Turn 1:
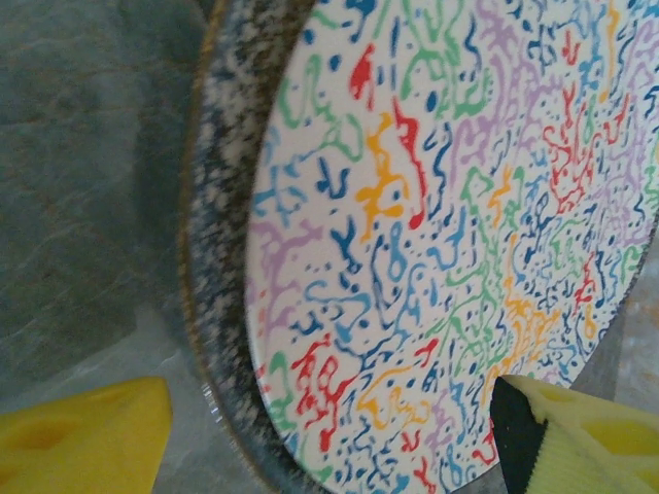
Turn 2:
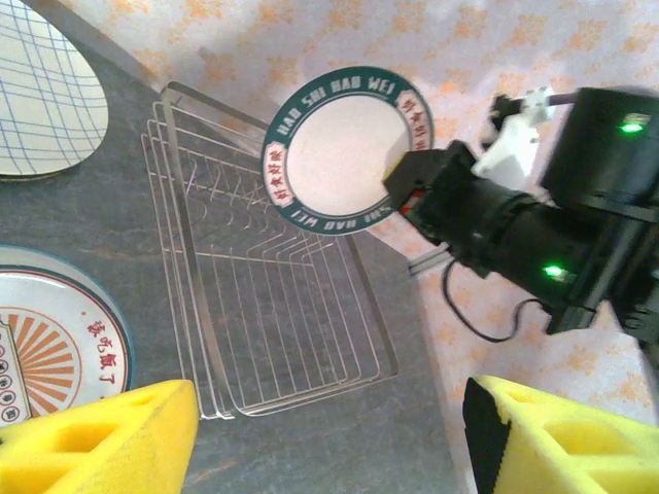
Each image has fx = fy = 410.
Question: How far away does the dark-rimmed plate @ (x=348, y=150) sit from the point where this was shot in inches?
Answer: 16.4 in.

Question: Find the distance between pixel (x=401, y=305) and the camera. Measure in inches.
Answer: 36.5 in.

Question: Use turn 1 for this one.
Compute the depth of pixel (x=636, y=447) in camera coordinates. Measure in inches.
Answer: 2.7 in.

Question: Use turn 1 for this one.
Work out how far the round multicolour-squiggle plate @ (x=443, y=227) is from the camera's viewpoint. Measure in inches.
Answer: 5.6 in.

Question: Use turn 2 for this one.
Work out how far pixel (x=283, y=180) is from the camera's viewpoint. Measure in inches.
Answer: 16.9 in.

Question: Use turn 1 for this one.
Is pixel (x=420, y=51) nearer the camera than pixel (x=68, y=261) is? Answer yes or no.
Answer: No.

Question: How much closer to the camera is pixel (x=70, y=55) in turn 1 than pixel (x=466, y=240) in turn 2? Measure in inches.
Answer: 7.9 in.

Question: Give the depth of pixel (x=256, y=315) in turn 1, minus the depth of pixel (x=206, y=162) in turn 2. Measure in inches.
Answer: -20.8 in.

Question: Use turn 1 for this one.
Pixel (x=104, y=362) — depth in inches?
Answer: 4.2 in.

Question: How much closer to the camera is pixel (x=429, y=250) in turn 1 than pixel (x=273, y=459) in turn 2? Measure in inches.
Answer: 13.8 in.

